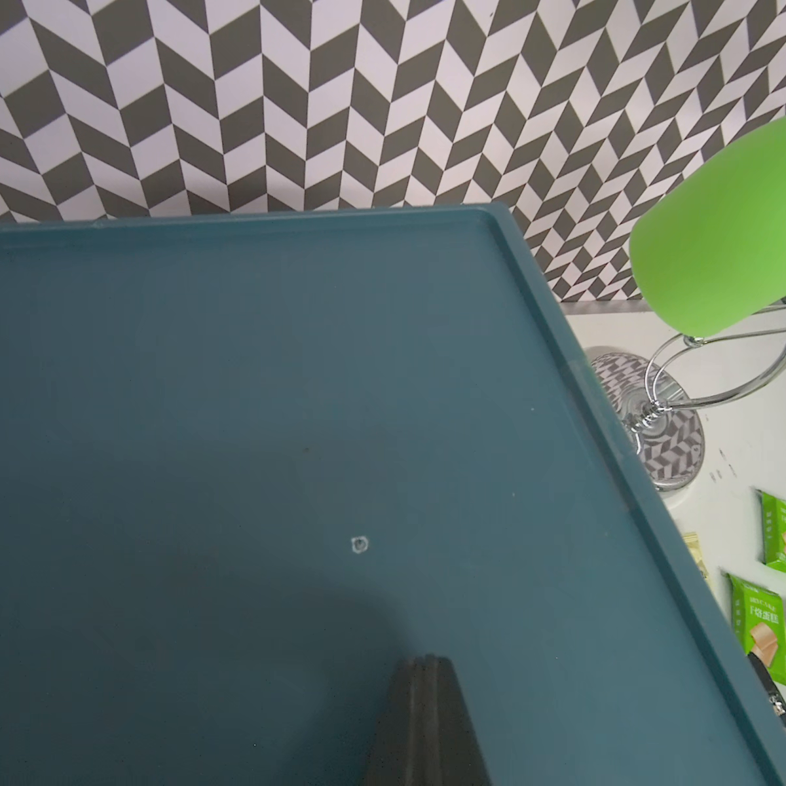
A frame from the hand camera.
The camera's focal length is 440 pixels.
Distance from the claw tips to the green packet at (756, 604) is estimated at 43.5 centimetres.
